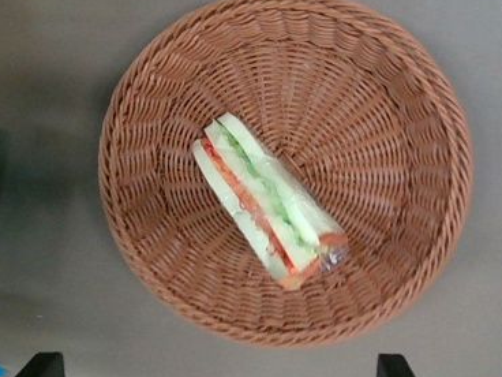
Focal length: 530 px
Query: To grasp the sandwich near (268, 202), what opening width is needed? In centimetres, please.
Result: 5.5 cm
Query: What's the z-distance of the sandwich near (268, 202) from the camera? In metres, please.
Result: 0.383 m
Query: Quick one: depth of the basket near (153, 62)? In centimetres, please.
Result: 39.7 cm
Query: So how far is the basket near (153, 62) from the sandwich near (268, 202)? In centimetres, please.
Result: 13.7 cm
